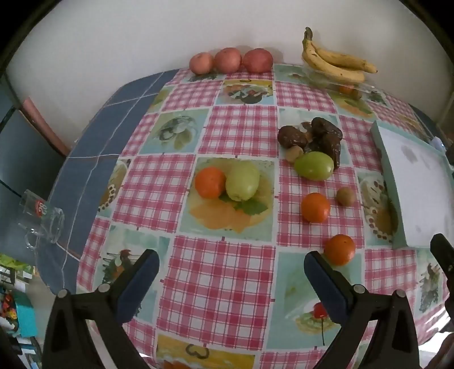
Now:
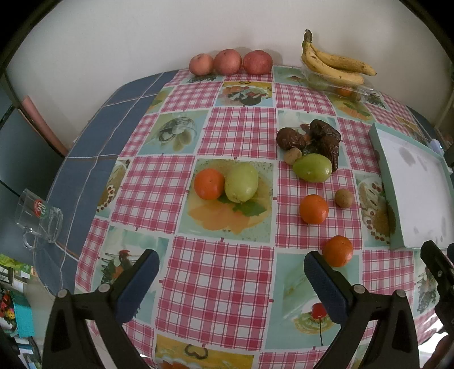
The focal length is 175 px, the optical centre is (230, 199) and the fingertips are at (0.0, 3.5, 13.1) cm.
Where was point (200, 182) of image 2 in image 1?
[201, 181]
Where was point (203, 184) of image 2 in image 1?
[204, 183]
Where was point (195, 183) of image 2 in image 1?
[196, 182]
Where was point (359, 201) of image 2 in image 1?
[361, 200]
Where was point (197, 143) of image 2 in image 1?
[198, 142]
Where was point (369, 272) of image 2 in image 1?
[371, 271]
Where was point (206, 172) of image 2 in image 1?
[207, 171]
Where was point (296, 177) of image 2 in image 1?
[298, 175]
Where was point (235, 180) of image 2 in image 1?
[237, 179]
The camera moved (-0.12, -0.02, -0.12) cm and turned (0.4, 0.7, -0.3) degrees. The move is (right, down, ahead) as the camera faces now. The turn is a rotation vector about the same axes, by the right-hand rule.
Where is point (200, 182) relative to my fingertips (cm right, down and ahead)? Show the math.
In image 1: (201, 181)
Lens distortion: small
Corrected for the turn = (201, 181) rotated by (-0.4, -0.7, 0.3) degrees = (199, 182)
Parallax in x = 199 − 200 = -1 px, too small to triangulate
Depth by eye ≈ 20.4 cm
Right of the camera = (x − centre x) × depth / focal length = (200 − 230) × 20.4 / 175 = -3.5 cm
Down from the camera = (y − centre y) × depth / focal length = (182 − 199) × 20.4 / 175 = -2.0 cm
Offset = (right, down, depth) − fingertips = (-3.5, -2.0, 20.4) − (0.0, 3.5, 13.1) = (-3.5, -5.5, 7.3) cm
If I closed now, would that point be between the fingertips? no
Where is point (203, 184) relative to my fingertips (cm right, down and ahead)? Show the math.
In image 1: (204, 183)
Lens distortion: small
Corrected for the turn = (204, 183) rotated by (-0.4, -0.7, 0.3) degrees = (202, 184)
Parallax in x = 202 − 203 = -1 px, too small to triangulate
Depth by eye ≈ 20.3 cm
Right of the camera = (x − centre x) × depth / focal length = (203 − 230) × 20.3 / 175 = -3.1 cm
Down from the camera = (y − centre y) × depth / focal length = (184 − 199) × 20.3 / 175 = -1.7 cm
Offset = (right, down, depth) − fingertips = (-3.1, -1.7, 20.3) − (0.0, 3.5, 13.1) = (-3.1, -5.2, 7.2) cm
If I closed now, would that point be between the fingertips? no
